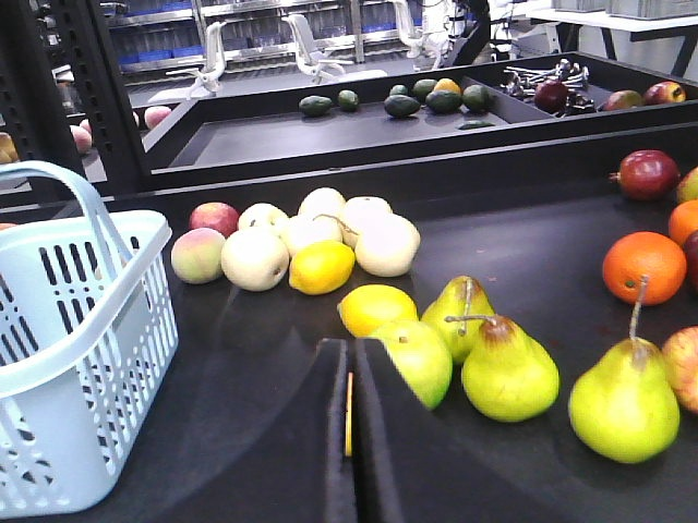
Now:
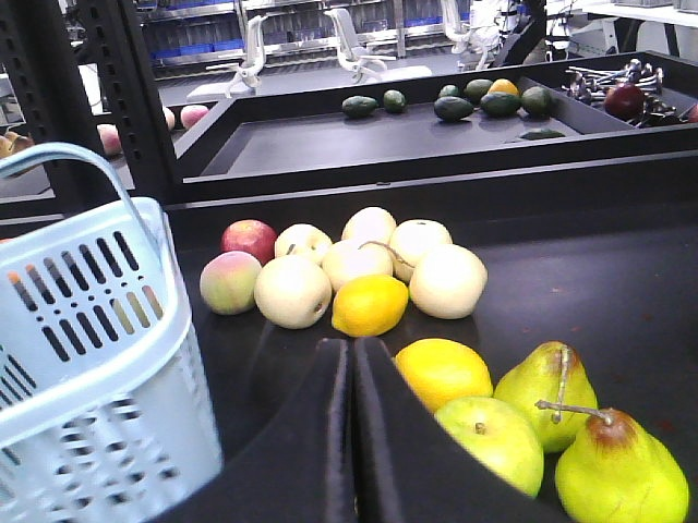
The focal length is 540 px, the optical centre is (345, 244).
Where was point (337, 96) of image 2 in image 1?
[294, 96]
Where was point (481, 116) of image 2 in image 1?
[427, 112]
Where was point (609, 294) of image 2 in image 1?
[522, 252]
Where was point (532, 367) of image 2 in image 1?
[445, 296]
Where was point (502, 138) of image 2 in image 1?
[442, 130]
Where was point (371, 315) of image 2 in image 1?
[322, 273]
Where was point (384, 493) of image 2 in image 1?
on the gripper
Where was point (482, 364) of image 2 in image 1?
[410, 301]
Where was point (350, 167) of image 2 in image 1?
[306, 156]
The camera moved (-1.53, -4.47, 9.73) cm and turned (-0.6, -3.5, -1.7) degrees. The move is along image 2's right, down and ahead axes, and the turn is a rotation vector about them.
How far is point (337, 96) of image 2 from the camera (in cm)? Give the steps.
Same point in image 1: (294, 96)
Lens distortion: small
Corrected for the turn = (294, 96) rotated by (0.6, 3.5, 1.7) degrees = (332, 89)
Shift in y = 89 - 96 = -7 px, too small to triangulate
Depth by eye: about 155.9 cm
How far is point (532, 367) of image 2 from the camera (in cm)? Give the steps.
Same point in image 1: (445, 296)
Lens distortion: small
Corrected for the turn = (445, 296) rotated by (0.6, 3.5, 1.7) degrees = (478, 294)
Shift in y = 294 - 367 = -73 px
Pixels from centre = 294 - 244 = 50 px
Depth = (focal length * move down - pixels from centre * move ahead) / shift = (540 * (-4.47) - 50 * 9.73) / (-73) = (-2413.8 - 486.5) / (-73) = -2900.3 / (-73) = 39.7 cm
